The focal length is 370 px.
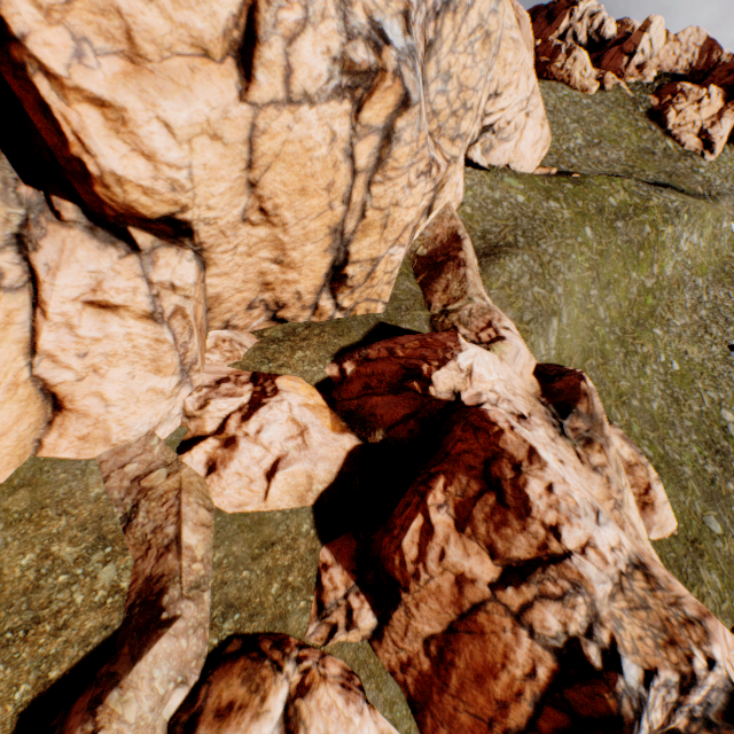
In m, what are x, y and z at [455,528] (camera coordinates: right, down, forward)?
(3.08, 5.58, 12.71)

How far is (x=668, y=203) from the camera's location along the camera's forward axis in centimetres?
3934

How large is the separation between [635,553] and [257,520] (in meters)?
13.6

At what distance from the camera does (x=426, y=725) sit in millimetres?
11625

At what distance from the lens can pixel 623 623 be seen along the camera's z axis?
443 inches

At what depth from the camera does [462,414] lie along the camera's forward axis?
1575 cm

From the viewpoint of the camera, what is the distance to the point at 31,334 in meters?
11.0

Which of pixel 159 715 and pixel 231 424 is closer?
pixel 159 715

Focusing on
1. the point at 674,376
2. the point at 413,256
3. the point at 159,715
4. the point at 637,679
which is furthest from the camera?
the point at 674,376

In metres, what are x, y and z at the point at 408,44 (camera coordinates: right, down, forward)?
(1.26, -9.75, 11.09)

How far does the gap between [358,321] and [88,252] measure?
501 inches

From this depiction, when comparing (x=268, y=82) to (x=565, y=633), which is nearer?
(x=268, y=82)

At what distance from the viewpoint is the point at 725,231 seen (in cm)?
4681

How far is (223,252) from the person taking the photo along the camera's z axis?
1257cm

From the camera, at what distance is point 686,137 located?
5675cm

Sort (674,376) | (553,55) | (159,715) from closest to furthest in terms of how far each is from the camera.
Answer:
(159,715) → (674,376) → (553,55)

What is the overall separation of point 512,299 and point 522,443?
15.4 m

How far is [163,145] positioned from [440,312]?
669 inches

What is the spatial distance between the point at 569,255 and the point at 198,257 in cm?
2865

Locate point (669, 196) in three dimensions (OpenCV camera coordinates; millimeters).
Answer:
(33761, -19027, 41000)

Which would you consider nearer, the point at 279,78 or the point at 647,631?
the point at 279,78

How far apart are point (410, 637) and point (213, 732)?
19.5ft

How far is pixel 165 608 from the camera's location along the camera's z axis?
405 inches
